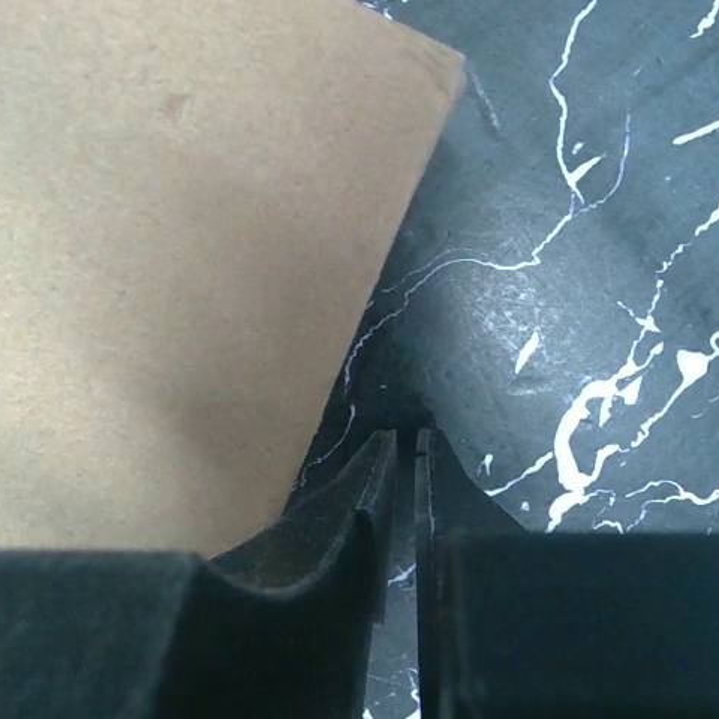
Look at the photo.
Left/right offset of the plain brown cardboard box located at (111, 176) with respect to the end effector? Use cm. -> left by 6.0 centimetres
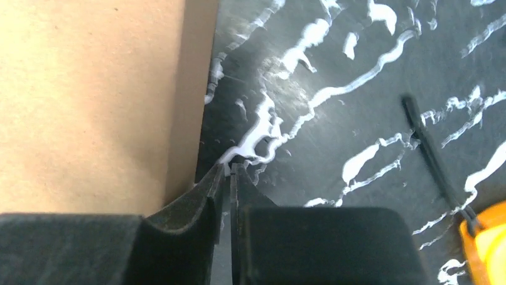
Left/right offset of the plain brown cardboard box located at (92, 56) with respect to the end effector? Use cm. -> left by 6.4 centimetres
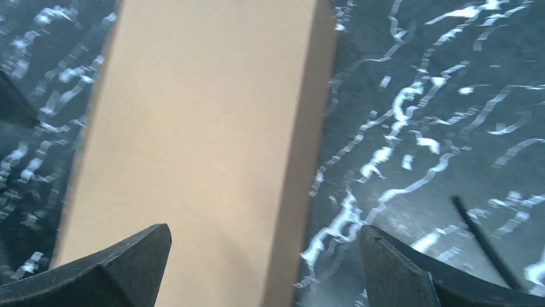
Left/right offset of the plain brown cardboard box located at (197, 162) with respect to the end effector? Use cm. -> left by 5.1 centimetres
